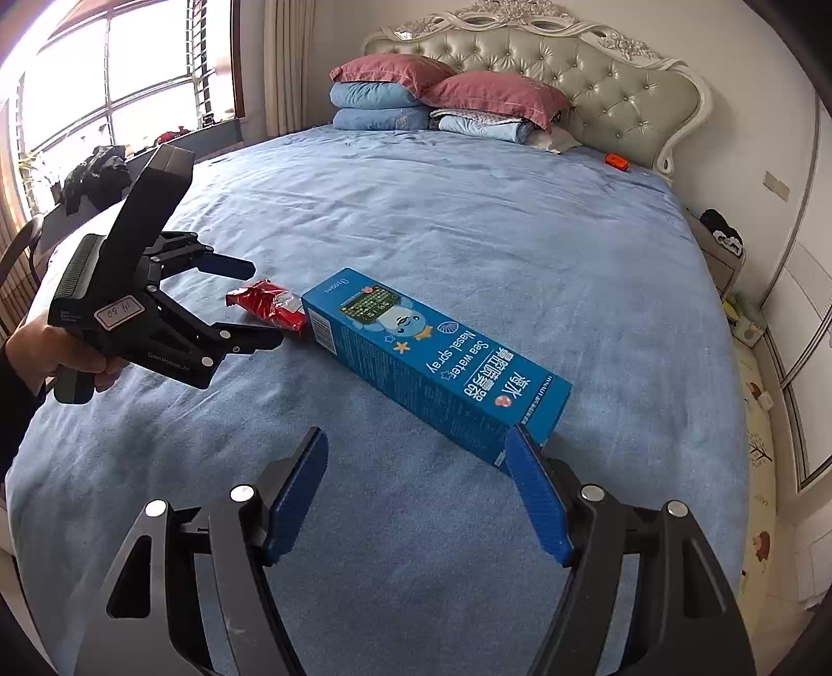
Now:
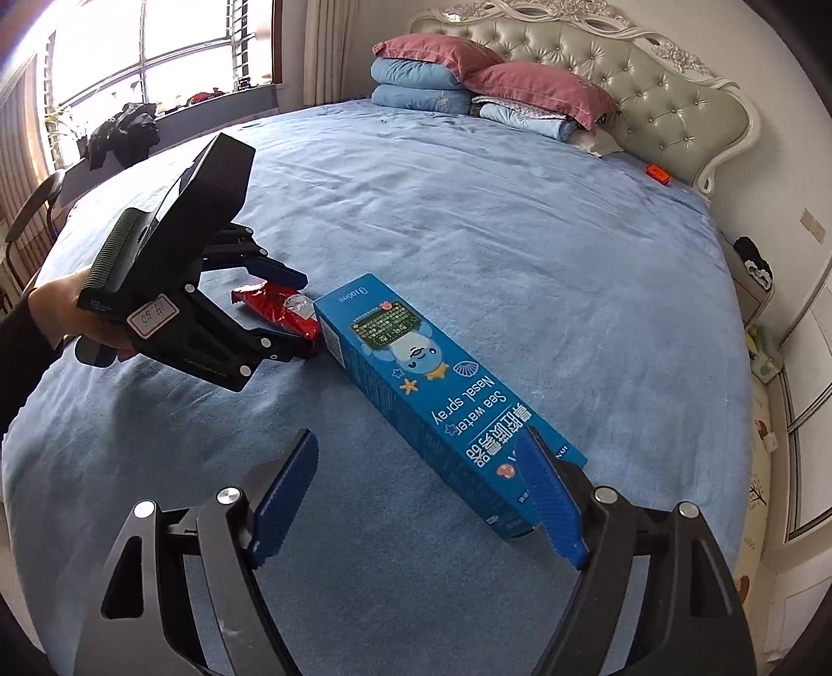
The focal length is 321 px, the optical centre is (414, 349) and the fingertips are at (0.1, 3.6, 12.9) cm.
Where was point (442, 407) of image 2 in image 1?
[435, 358]
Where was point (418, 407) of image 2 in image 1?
[413, 362]
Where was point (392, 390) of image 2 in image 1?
[387, 353]
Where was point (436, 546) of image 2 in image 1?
[451, 499]
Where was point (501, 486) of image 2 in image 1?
[502, 415]
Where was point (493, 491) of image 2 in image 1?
[496, 420]
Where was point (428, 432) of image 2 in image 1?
[426, 384]
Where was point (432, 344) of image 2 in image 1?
[415, 313]
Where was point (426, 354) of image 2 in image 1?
[411, 321]
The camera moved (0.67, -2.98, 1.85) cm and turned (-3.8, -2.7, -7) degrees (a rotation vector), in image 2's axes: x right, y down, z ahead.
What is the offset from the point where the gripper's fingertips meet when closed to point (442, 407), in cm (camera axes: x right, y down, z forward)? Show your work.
Match in image 1: (435, 358)
Lens distortion: small
Without the rotation = (435, 358) rotated by (3.8, 2.7, 7) degrees = (450, 340)
Disparity in y = 340 - 407 = -67 px
Pixels from centre = 340 - 349 = -9 px
Depth = (focal length × move down - pixels from centre × move ahead) / disparity = (321 × (-2.98) - (-9) × 1.85) / (-67) = (-956.58 - (-16.65)) / (-67) = -939.93 / (-67) = 14.0 cm
Right of the camera = (x - centre x) × depth / focal length = (442 - 414) × 14.0 / 321 = 1.2 cm
Down from the camera = (y - centre y) × depth / focal length = (407 - 349) × 14.0 / 321 = 2.5 cm
From the fingertips = (right, down, depth) - fingertips = (1.2, 2.5, 14.0) - (0.1, 3.6, 12.9) = (1.1, -1.1, 1.1) cm
If I closed now, would that point be between the fingertips? maybe
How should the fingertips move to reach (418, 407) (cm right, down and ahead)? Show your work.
Match in image 1: (413, 362)
Lens distortion: small
Without the rotation = (413, 362) rotated by (3.8, 2.7, 7) degrees = (428, 341)
Disparity in y = 341 - 407 = -66 px
Pixels from centre = 341 - 349 = -8 px
Depth = (focal length × move down - pixels from centre × move ahead) / disparity = (321 × (-2.98) - (-8) × 1.85) / (-66) = (-956.58 - (-14.8)) / (-66) = -941.78 / (-66) = 14.3 cm
Right of the camera = (x - centre x) × depth / focal length = (418 - 414) × 14.3 / 321 = 0.2 cm
Down from the camera = (y - centre y) × depth / focal length = (407 - 349) × 14.3 / 321 = 2.6 cm
From the fingertips = (right, down, depth) - fingertips = (0.2, 2.6, 14.3) - (0.1, 3.6, 12.9) = (0.1, -1.0, 1.4) cm
If I closed now, would that point be between the fingertips? no
